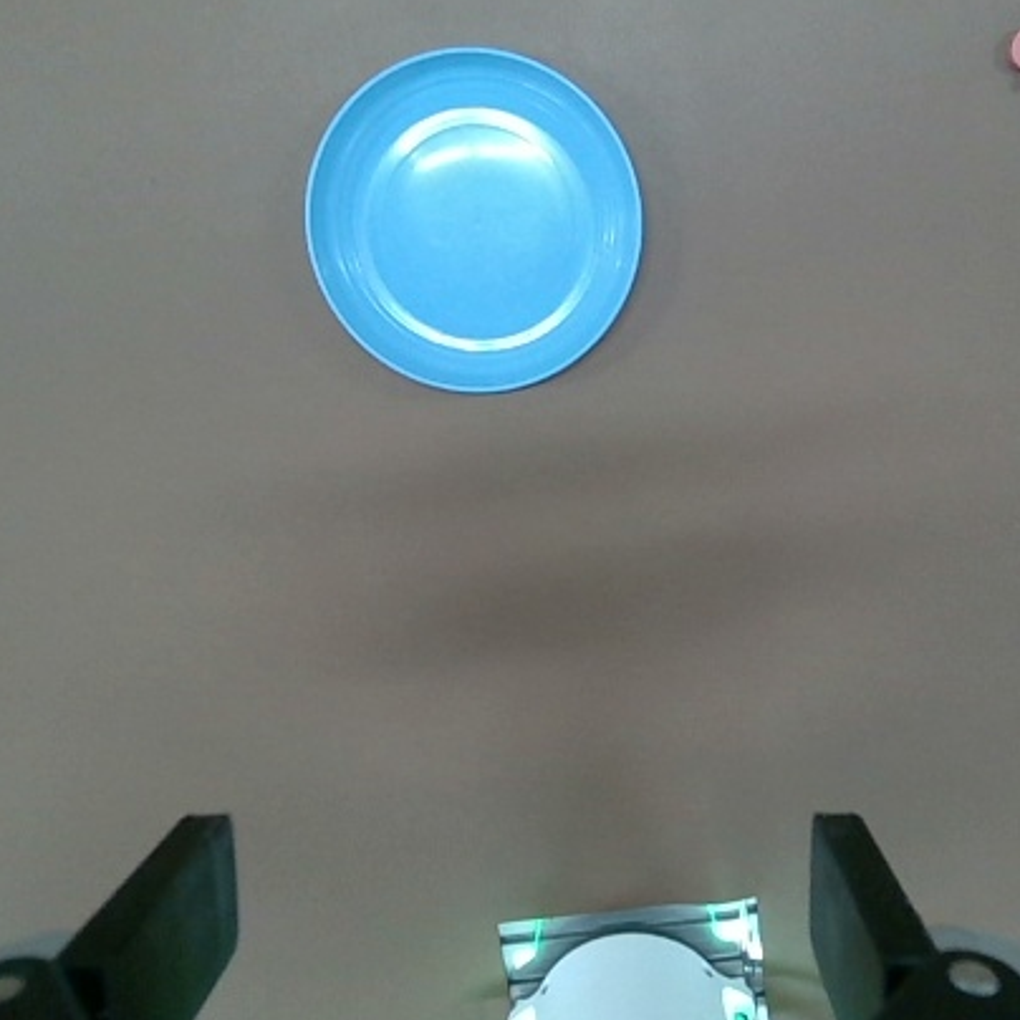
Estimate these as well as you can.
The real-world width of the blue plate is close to one hundred ninety-seven millimetres.
